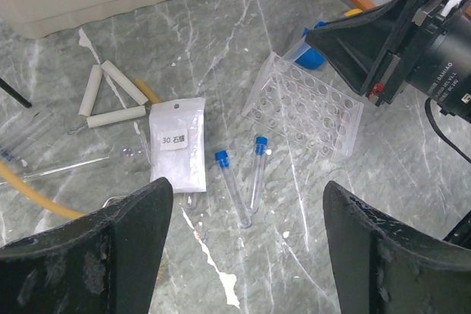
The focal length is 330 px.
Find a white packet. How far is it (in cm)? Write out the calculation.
Location: (175, 115)
Endpoints: (177, 100), (177, 193)
Size in the image = 193 - 100 = 93 px
Actual size: about 9.4 cm
Distance = focal length * actual size / size in the image = 330 * 9.4 / 93 = 33.4 cm
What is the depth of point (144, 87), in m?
0.341
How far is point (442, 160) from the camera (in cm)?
48.3
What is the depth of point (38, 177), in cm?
29.1
